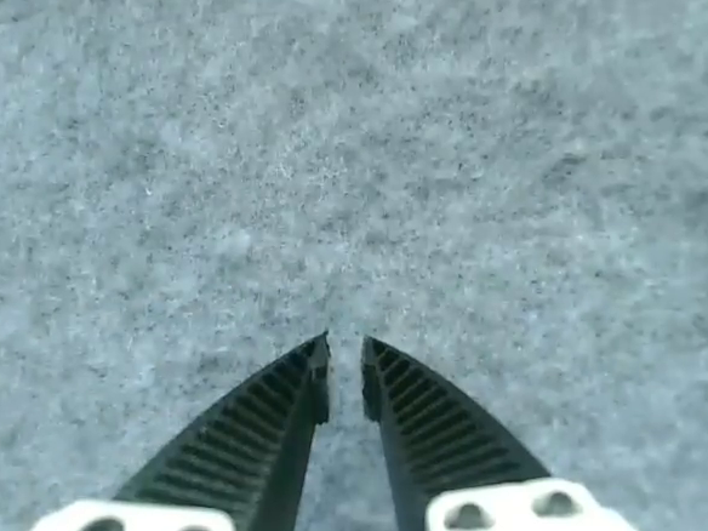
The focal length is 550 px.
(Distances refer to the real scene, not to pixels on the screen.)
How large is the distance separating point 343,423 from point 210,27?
0.370 ft

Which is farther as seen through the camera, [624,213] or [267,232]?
[267,232]

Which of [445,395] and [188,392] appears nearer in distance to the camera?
[445,395]

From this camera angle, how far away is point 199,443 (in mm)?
93

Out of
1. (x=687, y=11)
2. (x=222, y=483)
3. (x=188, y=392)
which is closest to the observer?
(x=222, y=483)

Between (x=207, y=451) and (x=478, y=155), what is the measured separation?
0.088 m

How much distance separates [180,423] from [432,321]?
0.074m

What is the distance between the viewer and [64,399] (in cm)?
15.9

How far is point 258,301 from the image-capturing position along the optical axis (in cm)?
14.4

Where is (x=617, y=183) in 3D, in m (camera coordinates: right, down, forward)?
(0.059, -0.018, 0.123)

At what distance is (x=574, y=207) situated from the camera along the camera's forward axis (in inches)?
4.91

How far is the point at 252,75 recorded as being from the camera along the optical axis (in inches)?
5.83

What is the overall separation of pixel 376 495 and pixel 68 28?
0.523ft

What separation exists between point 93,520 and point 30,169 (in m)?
0.129

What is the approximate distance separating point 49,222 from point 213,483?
11.4 cm

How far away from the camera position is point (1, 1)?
0.566 feet

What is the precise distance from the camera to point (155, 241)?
0.153 meters

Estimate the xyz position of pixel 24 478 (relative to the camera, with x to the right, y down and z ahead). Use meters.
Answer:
(-0.097, 0.063, 0.162)

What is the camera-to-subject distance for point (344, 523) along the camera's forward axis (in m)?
0.136

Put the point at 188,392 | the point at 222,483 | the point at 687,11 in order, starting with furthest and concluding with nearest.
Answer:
1. the point at 188,392
2. the point at 687,11
3. the point at 222,483

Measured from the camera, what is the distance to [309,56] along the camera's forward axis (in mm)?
144

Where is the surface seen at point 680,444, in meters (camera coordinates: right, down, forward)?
(0.070, 0.038, 0.117)

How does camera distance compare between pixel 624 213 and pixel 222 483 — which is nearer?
pixel 222 483
